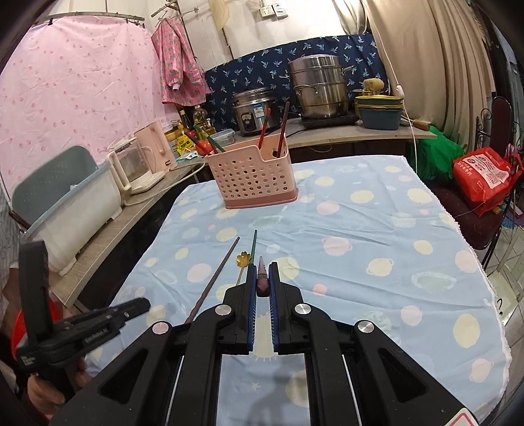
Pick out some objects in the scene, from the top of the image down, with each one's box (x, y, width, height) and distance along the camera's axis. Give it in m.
1. stainless steel steamer pot: [289, 54, 65, 65], 0.730 m
2. silver rice cooker: [233, 87, 48, 49], 0.946 m
3. blue plastic container: [359, 105, 43, 25], 0.644 m
4. pink plastic basket: [206, 134, 92, 75], 0.438 m

